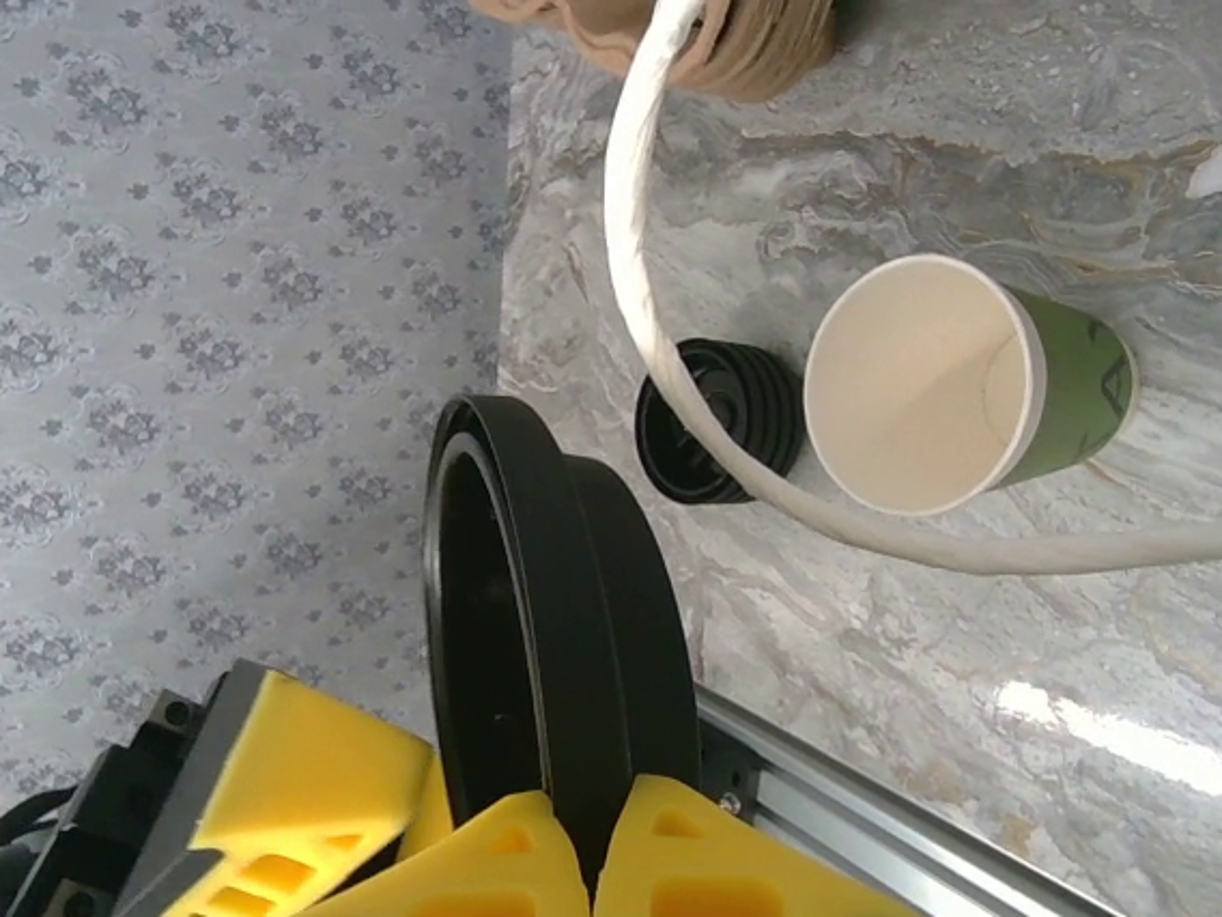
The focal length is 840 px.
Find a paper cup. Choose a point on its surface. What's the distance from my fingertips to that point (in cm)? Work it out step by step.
Where the fingertips would meet: at (589, 835), depth ≈ 9.3 cm
Paper cup: at (956, 386), depth ≈ 36.3 cm
Forward = object depth - fingertip depth = 36.3 - 9.3 = 27.0 cm
Right of the fingertips ≈ 16.2 cm
Down from the fingertips ≈ -9.2 cm
Total distance = √(forward² + right² + down²) = √(27.0² + 16.2² + (-9.2)²) = 32.8 cm
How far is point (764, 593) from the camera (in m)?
0.498
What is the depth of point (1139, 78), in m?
0.318
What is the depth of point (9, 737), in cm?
64.4
